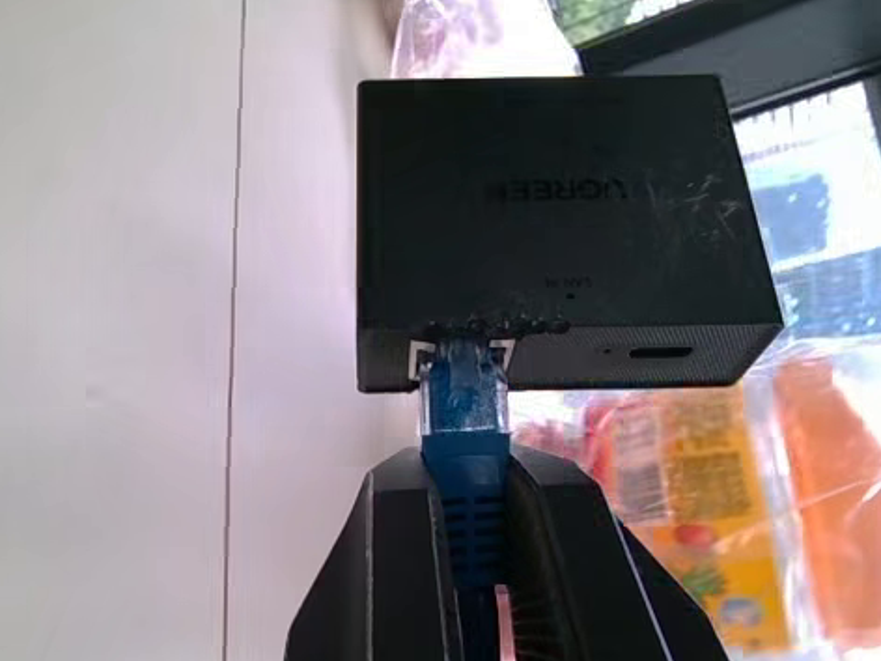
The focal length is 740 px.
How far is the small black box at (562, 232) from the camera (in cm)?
9.7
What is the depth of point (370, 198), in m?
0.098
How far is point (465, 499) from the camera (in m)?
0.089
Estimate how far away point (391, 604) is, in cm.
6.5
